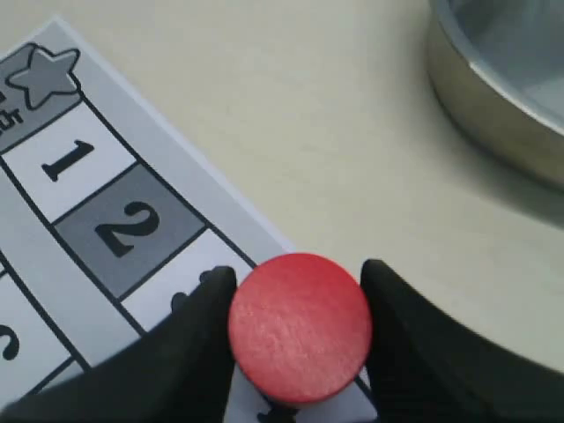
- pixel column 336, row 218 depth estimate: 0.182 m
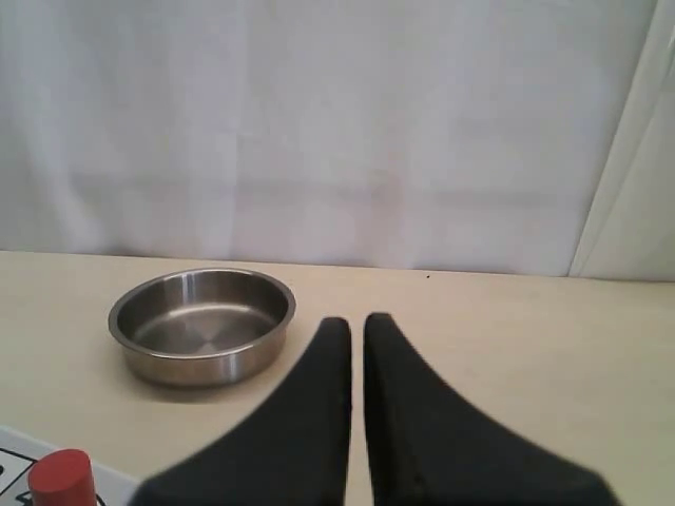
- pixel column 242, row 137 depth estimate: 0.676 m
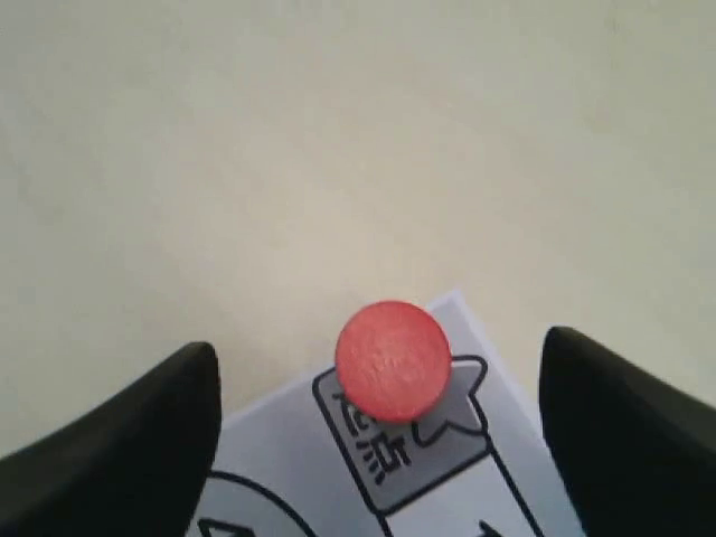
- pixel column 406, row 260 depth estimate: 0.221 m
